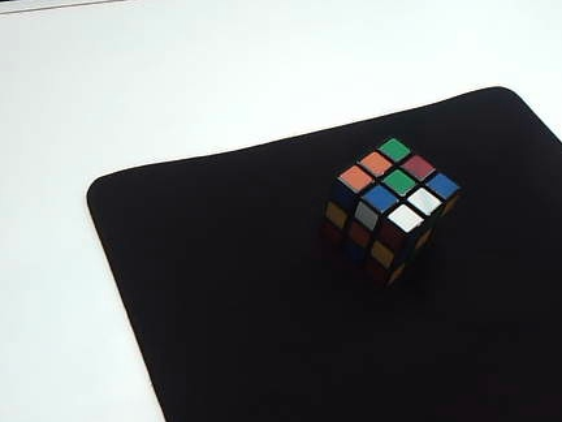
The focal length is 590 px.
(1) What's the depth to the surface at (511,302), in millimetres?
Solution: About 369 millimetres from the camera.
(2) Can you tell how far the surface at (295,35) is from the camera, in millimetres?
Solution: I'd say 525 millimetres.
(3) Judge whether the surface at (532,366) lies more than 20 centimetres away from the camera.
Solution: yes
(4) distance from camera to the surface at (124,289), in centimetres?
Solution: It's about 35.1 centimetres away.
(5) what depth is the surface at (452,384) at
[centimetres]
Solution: About 33.0 centimetres from the camera.
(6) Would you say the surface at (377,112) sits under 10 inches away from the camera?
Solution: no
